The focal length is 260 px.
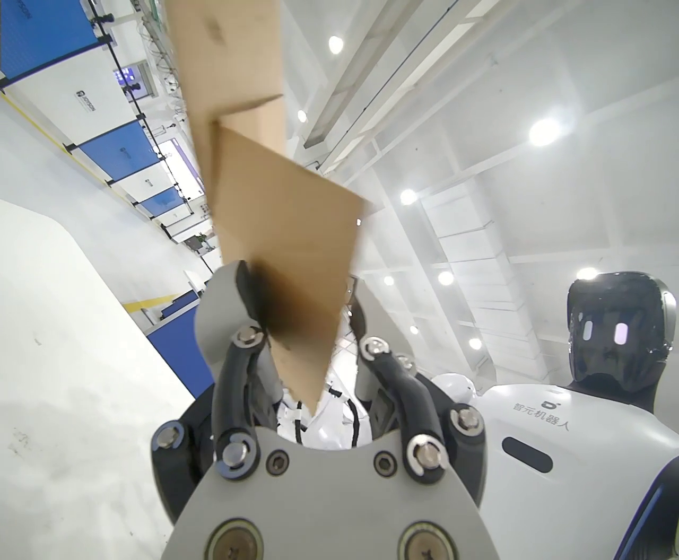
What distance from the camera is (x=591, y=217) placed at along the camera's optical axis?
2.47 m

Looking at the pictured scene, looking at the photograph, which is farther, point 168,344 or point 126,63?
point 126,63

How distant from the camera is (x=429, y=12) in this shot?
243.1cm

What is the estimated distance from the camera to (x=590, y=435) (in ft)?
0.95

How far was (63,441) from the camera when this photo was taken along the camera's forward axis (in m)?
0.23

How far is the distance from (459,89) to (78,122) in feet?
15.09

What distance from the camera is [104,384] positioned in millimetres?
341

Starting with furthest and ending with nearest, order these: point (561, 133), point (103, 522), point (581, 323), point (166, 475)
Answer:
point (561, 133), point (581, 323), point (103, 522), point (166, 475)

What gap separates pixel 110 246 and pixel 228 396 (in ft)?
11.98

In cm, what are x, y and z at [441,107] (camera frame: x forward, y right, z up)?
(310.7, 140.6, 226.5)

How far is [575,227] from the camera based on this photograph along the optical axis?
2.65 metres

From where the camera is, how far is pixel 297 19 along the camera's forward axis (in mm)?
3518

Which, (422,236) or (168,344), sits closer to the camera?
(168,344)

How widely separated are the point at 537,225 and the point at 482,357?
122.78 inches

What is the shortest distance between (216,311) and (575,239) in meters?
3.87

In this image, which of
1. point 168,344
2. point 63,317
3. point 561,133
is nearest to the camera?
point 63,317

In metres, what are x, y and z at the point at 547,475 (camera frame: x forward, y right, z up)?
(0.293, 0.273, -0.239)

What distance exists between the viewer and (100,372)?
13.80 inches

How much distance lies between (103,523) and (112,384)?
203mm

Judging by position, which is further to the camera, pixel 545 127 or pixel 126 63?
pixel 126 63

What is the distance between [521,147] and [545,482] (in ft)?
11.37

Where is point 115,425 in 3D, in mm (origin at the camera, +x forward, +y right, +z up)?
(313, -282, -181)

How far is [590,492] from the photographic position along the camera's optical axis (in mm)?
252
